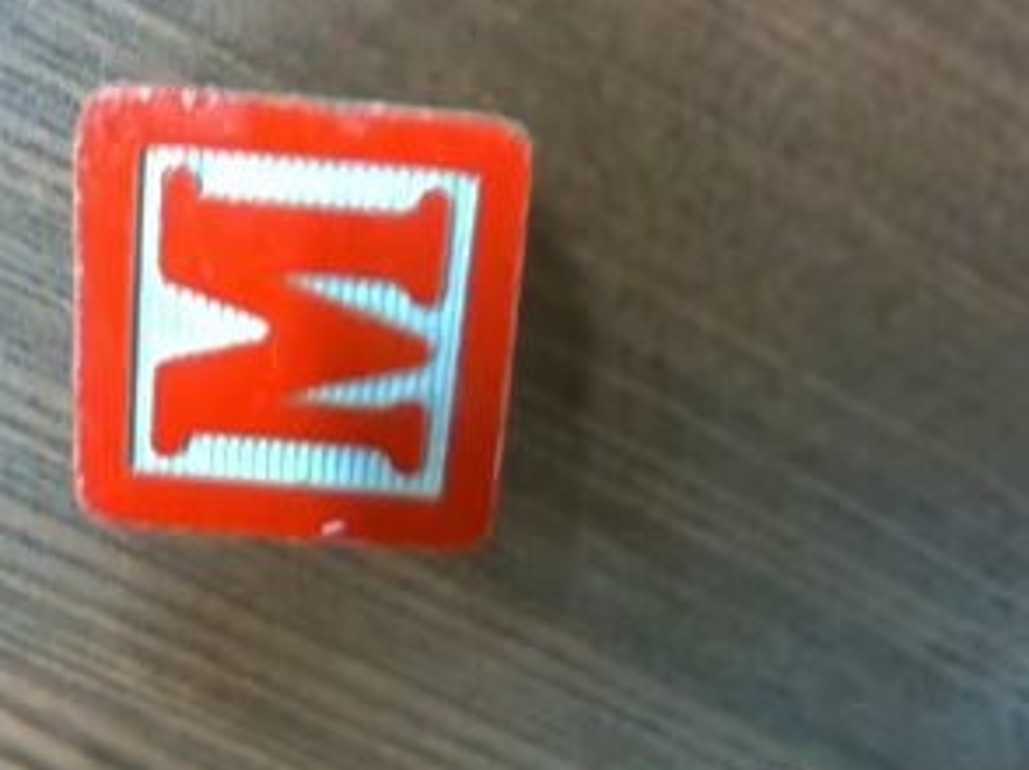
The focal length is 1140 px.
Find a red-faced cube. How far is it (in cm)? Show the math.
Location: (299, 225)
Edges: (79, 300), (512, 334)
Span in the image = sqrt((512 - 79)^2 + (334 - 300)^2) = 434 px
Real span: about 3.0 cm
Depth = focal length * real span / span in the image = 1140 * 3.0 / 434 = 7.9 cm
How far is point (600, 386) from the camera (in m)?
0.11
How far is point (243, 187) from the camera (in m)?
0.08
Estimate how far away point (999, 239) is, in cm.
10.6
